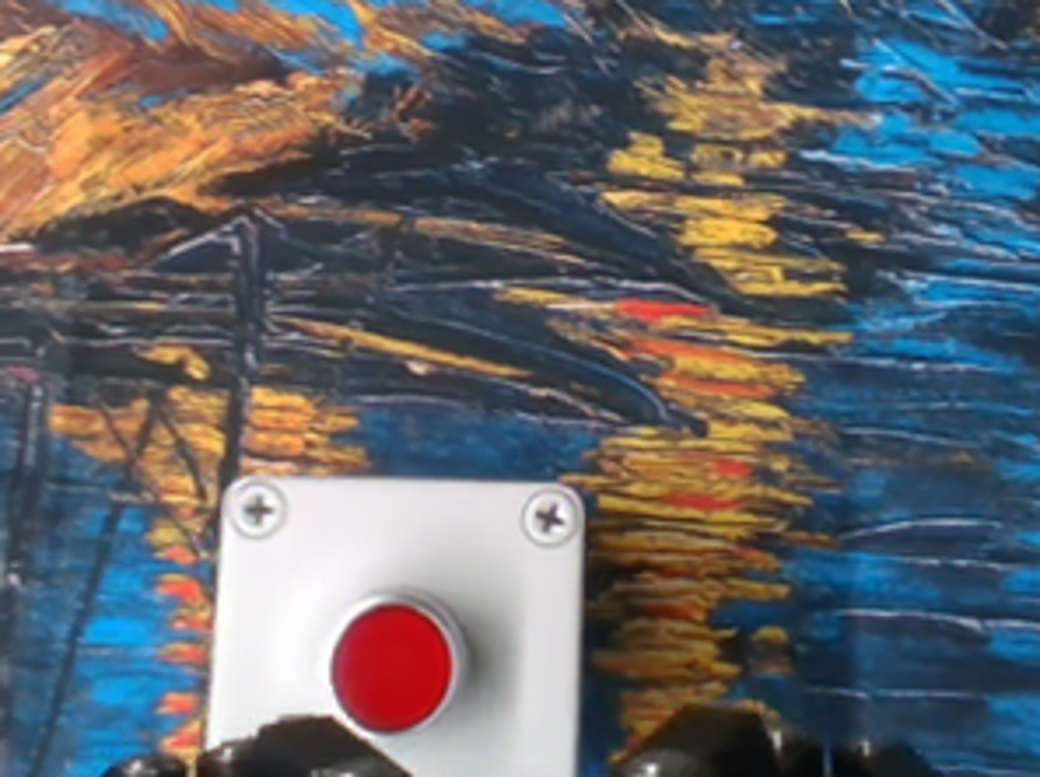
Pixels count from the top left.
> Jaw opening for the button near column 393, row 673 (cm)? Round it.
2
